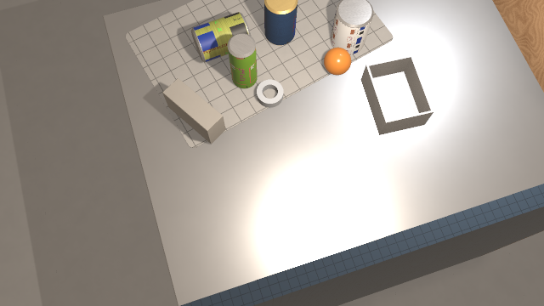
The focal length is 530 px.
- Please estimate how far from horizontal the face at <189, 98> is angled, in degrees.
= 0
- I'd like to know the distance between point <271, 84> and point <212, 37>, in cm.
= 15.2
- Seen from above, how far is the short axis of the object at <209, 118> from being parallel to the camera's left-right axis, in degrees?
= 49
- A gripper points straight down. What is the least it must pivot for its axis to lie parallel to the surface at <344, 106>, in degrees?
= 90
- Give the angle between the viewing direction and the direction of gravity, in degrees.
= 20
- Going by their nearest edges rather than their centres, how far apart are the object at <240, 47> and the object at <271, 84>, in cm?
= 1.3
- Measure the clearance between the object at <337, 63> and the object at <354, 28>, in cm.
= 0.7
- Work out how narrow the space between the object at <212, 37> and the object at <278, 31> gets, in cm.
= 3.8
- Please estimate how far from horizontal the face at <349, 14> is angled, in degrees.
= 0
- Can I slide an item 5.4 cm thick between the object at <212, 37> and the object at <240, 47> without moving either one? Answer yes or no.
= No
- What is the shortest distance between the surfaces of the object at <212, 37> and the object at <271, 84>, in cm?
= 8.3
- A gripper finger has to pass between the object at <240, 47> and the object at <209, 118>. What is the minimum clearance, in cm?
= 8.5
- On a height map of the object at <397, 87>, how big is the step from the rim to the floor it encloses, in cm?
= 6.0
